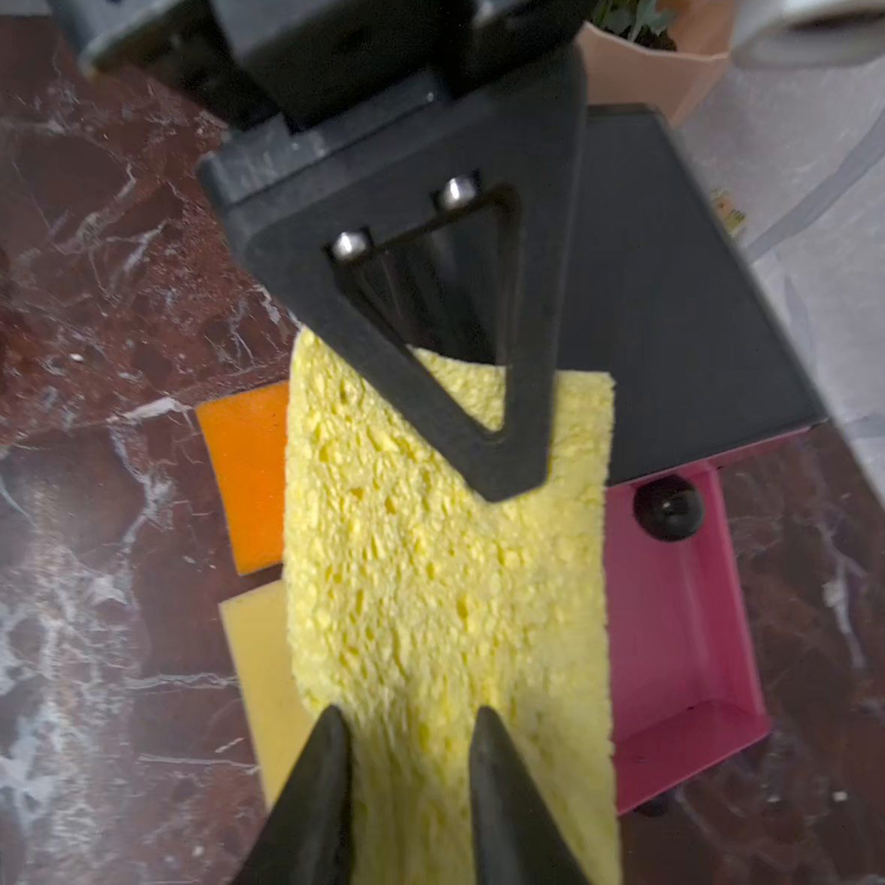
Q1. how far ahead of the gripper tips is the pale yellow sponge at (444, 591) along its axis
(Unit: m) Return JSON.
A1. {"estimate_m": 0.018}

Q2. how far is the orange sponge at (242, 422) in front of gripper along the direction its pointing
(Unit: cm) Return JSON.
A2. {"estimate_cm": 25.8}

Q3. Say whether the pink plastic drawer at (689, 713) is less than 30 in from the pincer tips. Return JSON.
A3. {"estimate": true}

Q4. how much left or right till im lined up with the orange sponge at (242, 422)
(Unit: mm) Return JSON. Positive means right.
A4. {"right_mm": -115}

